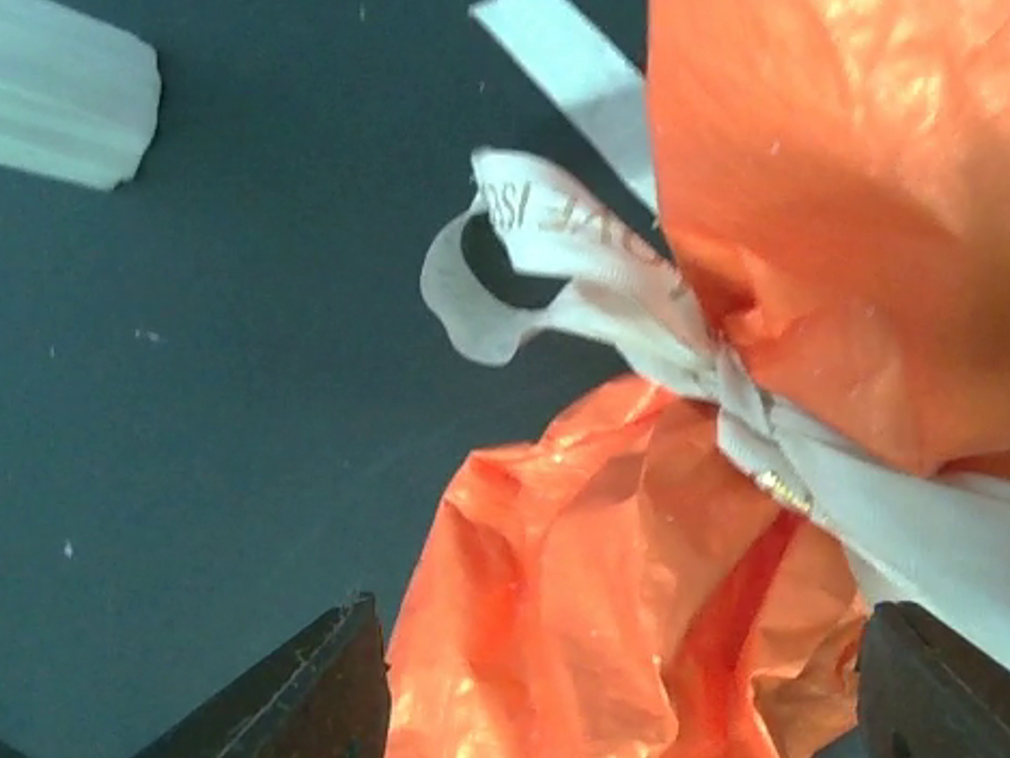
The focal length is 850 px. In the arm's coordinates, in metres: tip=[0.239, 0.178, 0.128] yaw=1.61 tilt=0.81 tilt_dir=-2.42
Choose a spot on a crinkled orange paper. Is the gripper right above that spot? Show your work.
Crinkled orange paper: pixel (623, 649)
Where the gripper would land: (806, 593)
Error right in the image ≈ -0.027 m
Error up in the image ≈ -0.010 m
Image right, in the arm's axes = (cos(yaw), sin(yaw)) = (cos(1.61), sin(1.61)) = (-0.039, 0.999)
Image up, in the arm's axes = (-sin(yaw), cos(yaw)) = (-0.999, -0.039)
Move = error right * image right + error up * image up = -0.027 * (-0.039, 0.999) + (-0.010) * (-0.999, -0.039) = (0.011, -0.027) m
Target = tip + move = (0.239, 0.178) + (0.011, -0.027) = (0.250, 0.151) m
Length of the move = sqrt(0.011^2 + (-0.027)^2) = 0.029 m
Lined up (within 0.02 m)? 0.029 >= 0.02, so no
